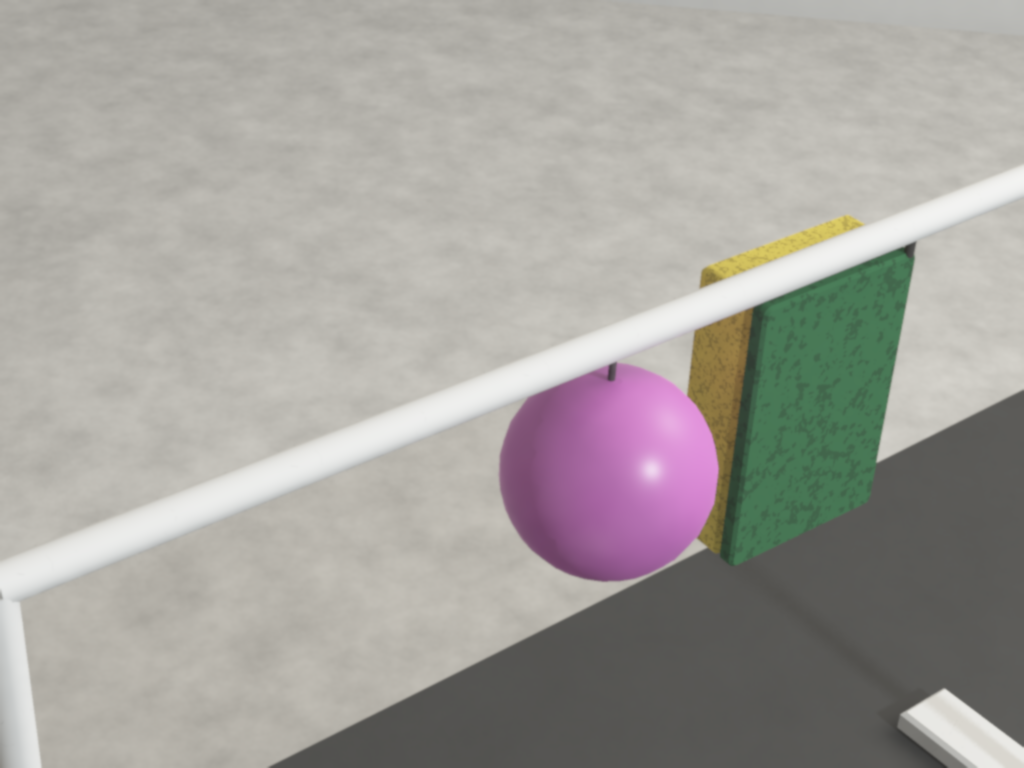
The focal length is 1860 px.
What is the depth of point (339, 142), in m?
2.65
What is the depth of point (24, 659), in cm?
38.5
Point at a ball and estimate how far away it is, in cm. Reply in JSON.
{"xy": [608, 474], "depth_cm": 45.6}
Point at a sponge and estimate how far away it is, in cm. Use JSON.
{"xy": [797, 394], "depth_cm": 52.4}
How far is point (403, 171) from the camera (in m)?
2.59
